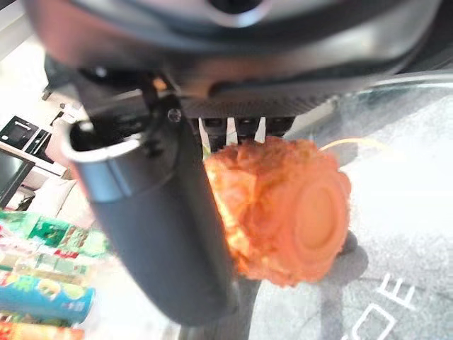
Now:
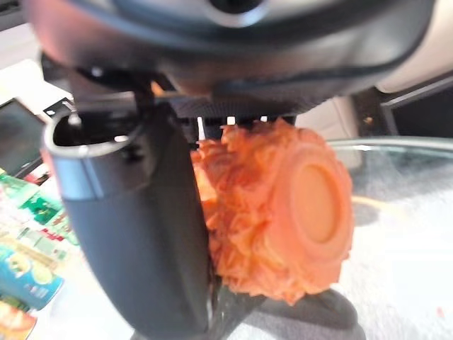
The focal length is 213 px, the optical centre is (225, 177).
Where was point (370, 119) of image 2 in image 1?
hidden
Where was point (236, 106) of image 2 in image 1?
on the gripper
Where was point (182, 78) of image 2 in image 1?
on the gripper
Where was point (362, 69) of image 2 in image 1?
on the gripper
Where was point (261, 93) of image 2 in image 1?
on the gripper
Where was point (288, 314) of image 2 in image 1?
hidden
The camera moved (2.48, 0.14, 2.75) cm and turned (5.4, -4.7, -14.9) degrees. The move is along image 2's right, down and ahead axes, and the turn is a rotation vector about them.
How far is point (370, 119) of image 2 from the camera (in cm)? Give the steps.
Same point in image 1: hidden, so can't triangulate
Depth ≈ 49.8 cm
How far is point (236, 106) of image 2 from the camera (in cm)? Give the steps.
Same point in image 1: it moves with the camera, so can't triangulate
Depth ≈ 7.3 cm
